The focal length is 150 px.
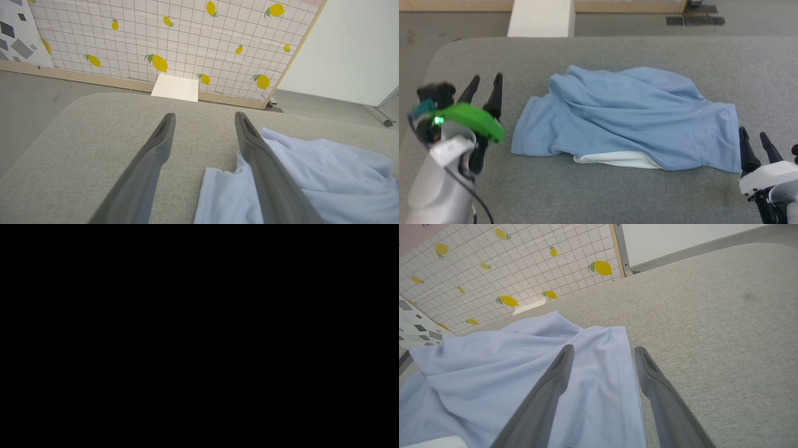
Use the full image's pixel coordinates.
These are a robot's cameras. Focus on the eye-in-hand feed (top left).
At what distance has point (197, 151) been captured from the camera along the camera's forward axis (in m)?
0.253

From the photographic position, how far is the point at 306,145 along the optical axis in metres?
0.263

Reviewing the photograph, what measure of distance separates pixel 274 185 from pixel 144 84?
33.66 inches

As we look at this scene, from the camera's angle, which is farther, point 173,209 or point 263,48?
point 263,48

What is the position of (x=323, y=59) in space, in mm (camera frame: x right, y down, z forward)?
(784, -298, 946)

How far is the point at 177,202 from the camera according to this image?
0.624 feet

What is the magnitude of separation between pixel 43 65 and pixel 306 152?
1.134 meters

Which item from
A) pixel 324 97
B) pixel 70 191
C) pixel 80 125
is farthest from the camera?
pixel 324 97

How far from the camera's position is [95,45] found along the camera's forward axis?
2.296 feet

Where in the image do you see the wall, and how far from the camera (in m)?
(186, 37), 0.683 m

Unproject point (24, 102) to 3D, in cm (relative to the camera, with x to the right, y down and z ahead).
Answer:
(-79.6, -2.0, 66.9)

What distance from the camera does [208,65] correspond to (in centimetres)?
77.0

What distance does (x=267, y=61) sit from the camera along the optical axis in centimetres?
75.7

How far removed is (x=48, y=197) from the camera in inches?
6.82

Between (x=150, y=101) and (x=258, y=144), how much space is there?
293 millimetres

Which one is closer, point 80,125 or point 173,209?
point 173,209

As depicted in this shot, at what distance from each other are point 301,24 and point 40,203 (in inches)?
36.12

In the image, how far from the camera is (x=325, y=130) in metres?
0.371
